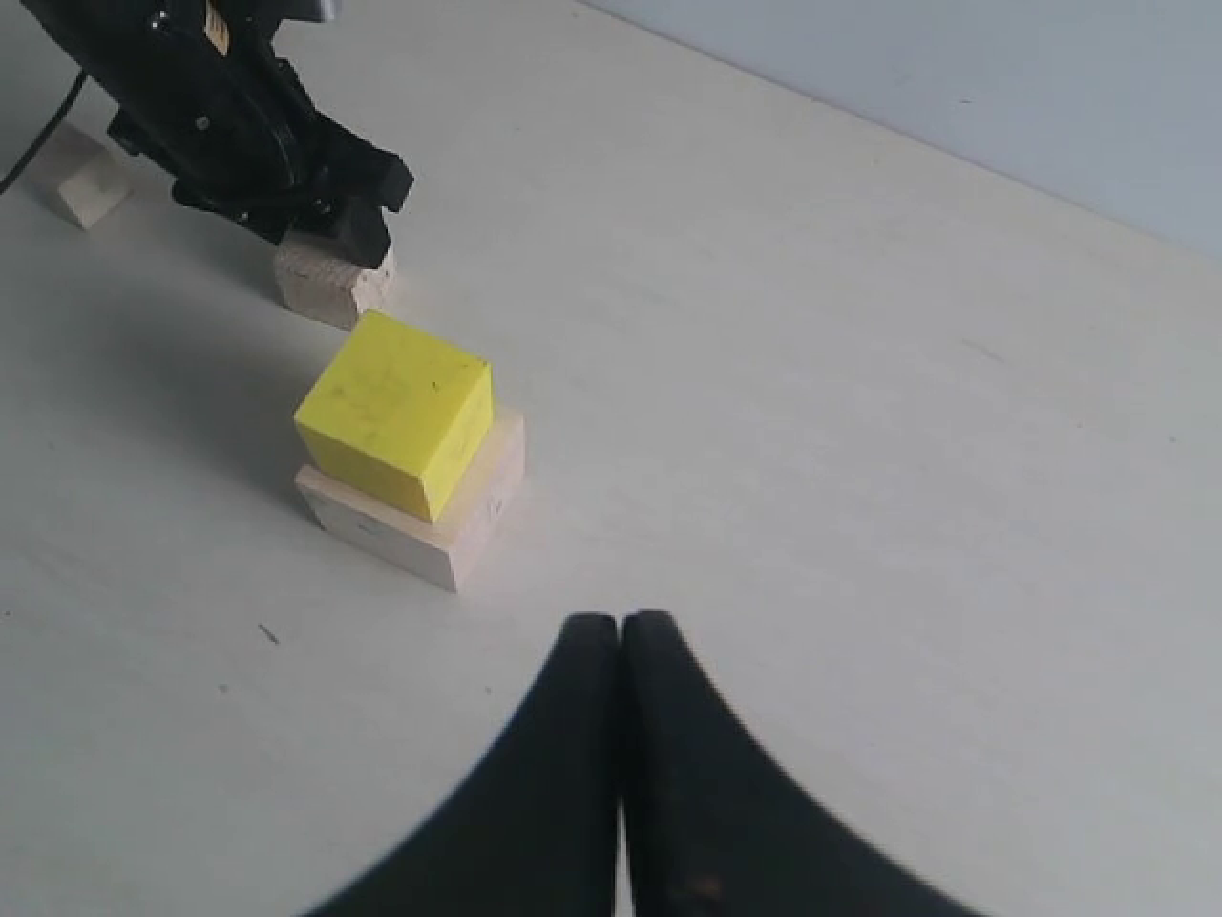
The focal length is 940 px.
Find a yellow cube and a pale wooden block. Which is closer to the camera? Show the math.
Yellow cube: at (396, 419), depth: about 39.4 cm
Pale wooden block: at (325, 287), depth: about 54.0 cm
Compare the depths: 39.4 < 54.0
Closer: yellow cube
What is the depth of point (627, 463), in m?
0.544
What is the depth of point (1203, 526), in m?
0.552
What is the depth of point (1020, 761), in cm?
48.7
